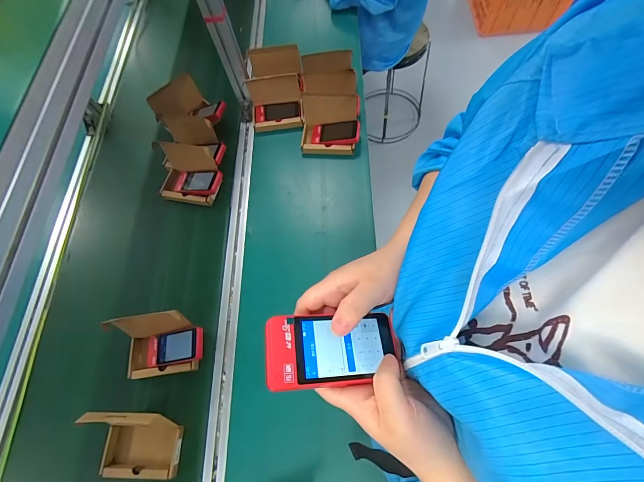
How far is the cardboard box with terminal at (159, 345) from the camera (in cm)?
64.9
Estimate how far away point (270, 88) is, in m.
0.877
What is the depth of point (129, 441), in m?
0.529
